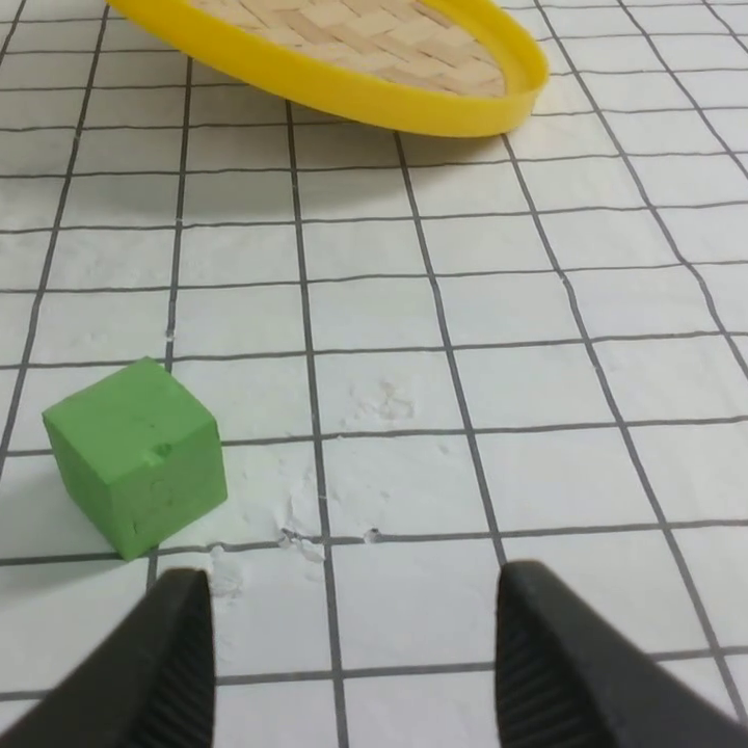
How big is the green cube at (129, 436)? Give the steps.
Real span ≈ 4.6 cm
Edge pixels: (95, 383), (186, 525)
Apparent span = sqrt((186 - 95)^2 + (525 - 383)^2) = 169 px
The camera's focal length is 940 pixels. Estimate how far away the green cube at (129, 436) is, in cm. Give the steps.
Depth = focal length * real span / apparent span = 940 * 4.6 / 169 = 25.6 cm
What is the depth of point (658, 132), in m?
0.417
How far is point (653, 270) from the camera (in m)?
0.346
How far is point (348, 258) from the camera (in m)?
0.354
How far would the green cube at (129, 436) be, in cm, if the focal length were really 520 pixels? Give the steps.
Depth = focal length * real span / apparent span = 520 * 4.6 / 169 = 14.2 cm
